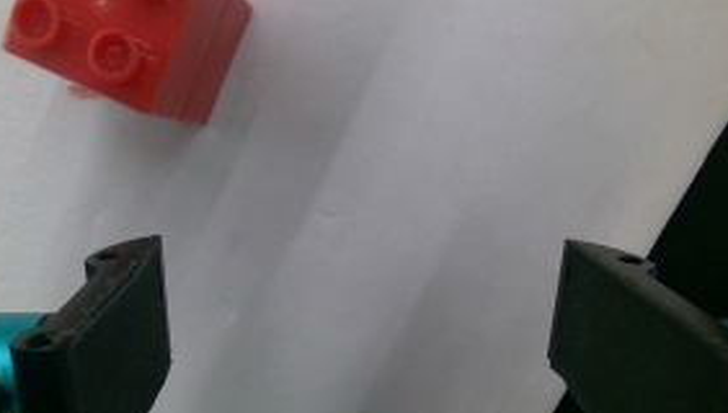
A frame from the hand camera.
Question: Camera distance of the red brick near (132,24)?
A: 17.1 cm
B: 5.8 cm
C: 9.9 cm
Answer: C: 9.9 cm

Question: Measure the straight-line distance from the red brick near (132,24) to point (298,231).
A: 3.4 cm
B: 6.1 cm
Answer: B: 6.1 cm

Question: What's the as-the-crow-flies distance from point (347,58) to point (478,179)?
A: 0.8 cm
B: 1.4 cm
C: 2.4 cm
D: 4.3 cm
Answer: D: 4.3 cm

